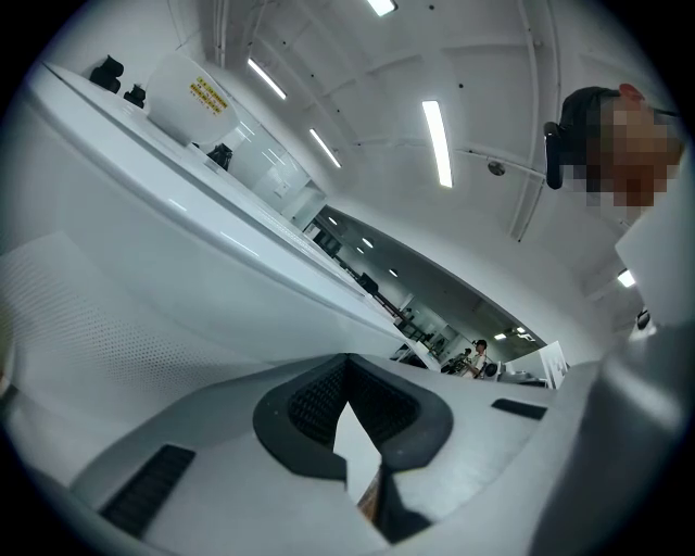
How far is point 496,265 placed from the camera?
2240 millimetres

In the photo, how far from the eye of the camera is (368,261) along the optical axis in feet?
16.497

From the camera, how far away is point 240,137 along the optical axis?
2905 mm

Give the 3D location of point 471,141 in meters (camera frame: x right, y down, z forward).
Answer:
(1.836, -1.955, 1.662)

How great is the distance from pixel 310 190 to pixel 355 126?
8.071ft

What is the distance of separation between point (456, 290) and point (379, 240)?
8.495 feet

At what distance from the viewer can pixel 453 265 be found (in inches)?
105.98

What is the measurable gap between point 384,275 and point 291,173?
4.119 m

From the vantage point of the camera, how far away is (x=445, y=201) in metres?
3.007

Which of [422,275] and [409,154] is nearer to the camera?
[409,154]

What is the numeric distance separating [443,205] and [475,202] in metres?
0.661

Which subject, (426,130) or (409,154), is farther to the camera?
(409,154)

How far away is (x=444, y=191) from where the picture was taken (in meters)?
2.850

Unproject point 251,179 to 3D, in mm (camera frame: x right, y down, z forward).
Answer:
(-2587, -2553, 3704)

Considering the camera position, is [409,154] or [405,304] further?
[405,304]

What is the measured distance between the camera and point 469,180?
2.205m

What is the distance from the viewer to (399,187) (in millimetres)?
3735
